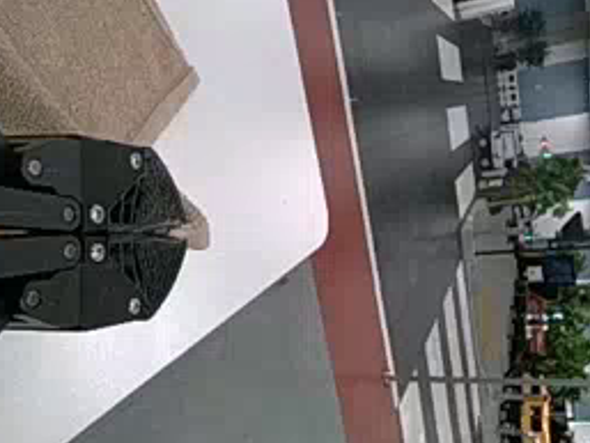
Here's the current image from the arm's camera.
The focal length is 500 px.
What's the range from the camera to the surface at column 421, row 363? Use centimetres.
413.4

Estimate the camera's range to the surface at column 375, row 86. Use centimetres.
367.1

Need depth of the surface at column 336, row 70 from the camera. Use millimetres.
2975

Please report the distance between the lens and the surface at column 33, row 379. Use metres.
0.290

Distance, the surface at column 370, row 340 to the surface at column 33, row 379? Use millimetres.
2976

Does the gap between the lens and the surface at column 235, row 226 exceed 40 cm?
Yes.

